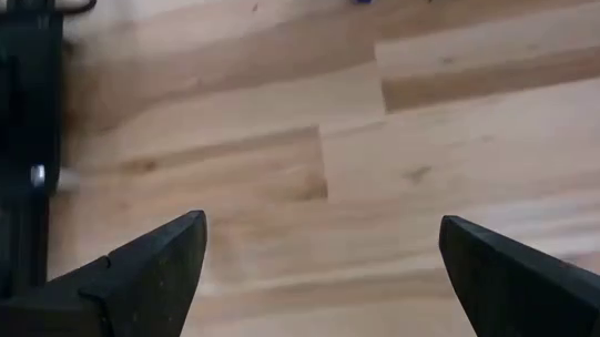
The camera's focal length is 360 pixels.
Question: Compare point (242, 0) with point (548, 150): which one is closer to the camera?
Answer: point (548, 150)

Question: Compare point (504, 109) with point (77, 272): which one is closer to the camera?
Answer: point (77, 272)

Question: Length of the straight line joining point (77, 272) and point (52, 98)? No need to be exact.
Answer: 20 cm

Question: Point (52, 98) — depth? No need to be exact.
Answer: 22 cm

